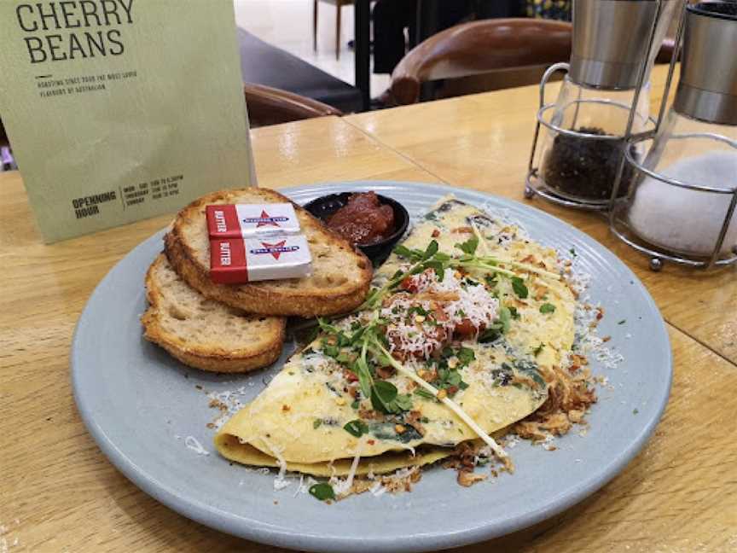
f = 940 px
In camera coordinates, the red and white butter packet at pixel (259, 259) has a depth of 48cm.
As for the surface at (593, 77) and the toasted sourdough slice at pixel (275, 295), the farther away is the surface at (593, 77).
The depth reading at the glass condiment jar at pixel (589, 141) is 59cm.
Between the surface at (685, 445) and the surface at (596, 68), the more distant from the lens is the surface at (596, 68).
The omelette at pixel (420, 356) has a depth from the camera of 45cm.
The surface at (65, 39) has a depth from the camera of 51cm.
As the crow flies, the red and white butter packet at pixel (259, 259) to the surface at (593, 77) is 25cm.
